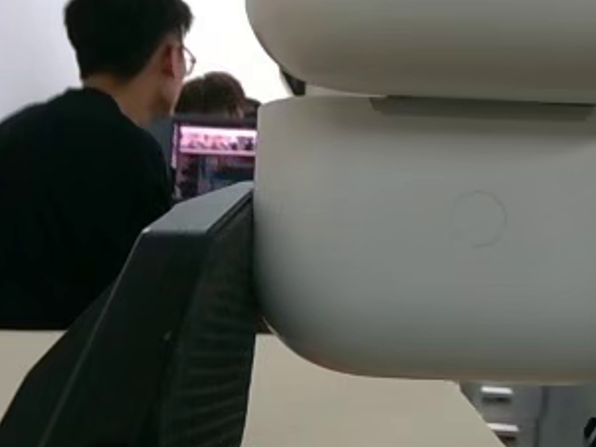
The depth of pixel [535, 305] is 8.2 cm.
The scene depth at pixel [387, 46] is 7.8 cm.
Looking through the camera, pixel [379, 44] is about 7.8 cm away.
Pixel [343, 2] appears at a camera distance of 7.6 cm.
The image puts pixel [232, 382] at a depth of 8.5 cm.
Taking depth into account, pixel [379, 44] and pixel [385, 305] are 2.8 cm apart.
